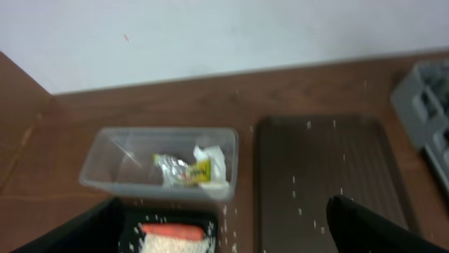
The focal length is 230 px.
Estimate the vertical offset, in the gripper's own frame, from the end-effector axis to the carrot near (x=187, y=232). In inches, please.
12.0 inches down.

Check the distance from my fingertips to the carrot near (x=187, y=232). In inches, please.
15.5 inches.

